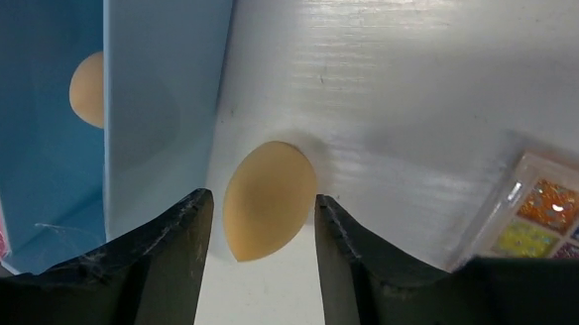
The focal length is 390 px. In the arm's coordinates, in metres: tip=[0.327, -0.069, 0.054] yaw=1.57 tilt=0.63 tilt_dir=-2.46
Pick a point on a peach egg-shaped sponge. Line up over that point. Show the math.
Peach egg-shaped sponge: pixel (271, 193)
Spot straight below the gripper: (284, 178)
Error right in the image: about -0.003 m
Error up in the image: about -0.004 m
Image right, in the arm's axes = (cos(yaw), sin(yaw)) = (cos(1.57), sin(1.57)) = (0.001, 1.000)
Image up, in the arm's axes = (-sin(yaw), cos(yaw)) = (-1.000, 0.001)
Move = error right * image right + error up * image up = -0.003 * (0.001, 1.000) + (-0.004) * (-1.000, 0.001) = (0.004, -0.003) m
Goal = tip + move = (0.327, -0.069) + (0.004, -0.003) = (0.331, -0.072) m
Distance to move = sqrt(0.004^2 + (-0.003)^2) = 0.005 m
Lined up to begin with (within 0.02 m)? 0.005 < 0.02, so yes
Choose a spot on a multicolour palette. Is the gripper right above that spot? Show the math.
Multicolour palette: pixel (539, 216)
Spot straight below the gripper: (284, 178)
Error right in the image: about 0.098 m
Error up in the image: about -0.003 m
Image right, in the arm's axes = (cos(yaw), sin(yaw)) = (cos(1.57), sin(1.57)) = (0.001, 1.000)
Image up, in the arm's axes = (-sin(yaw), cos(yaw)) = (-1.000, 0.001)
Move = error right * image right + error up * image up = 0.098 * (0.001, 1.000) + (-0.003) * (-1.000, 0.001) = (0.003, 0.098) m
Goal = tip + move = (0.327, -0.069) + (0.003, 0.098) = (0.330, 0.029) m
Distance to move = sqrt(0.003^2 + 0.098^2) = 0.098 m
Lined up (within 0.02 m)? 0.098 >= 0.02, so no
